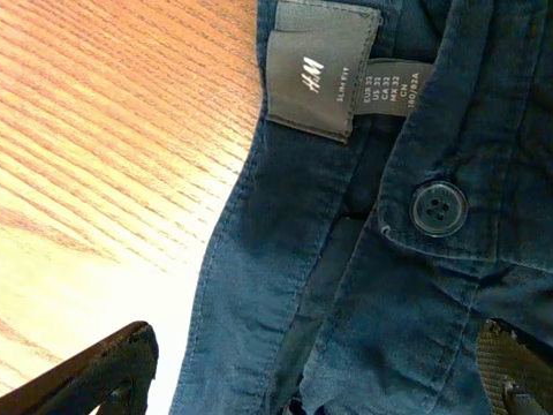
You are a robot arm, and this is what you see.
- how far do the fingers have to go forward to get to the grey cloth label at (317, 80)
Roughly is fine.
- roughly 5 cm
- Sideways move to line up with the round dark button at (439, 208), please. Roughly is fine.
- right by 4 cm
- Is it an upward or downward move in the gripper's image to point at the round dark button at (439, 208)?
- up
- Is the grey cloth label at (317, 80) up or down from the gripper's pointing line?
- up
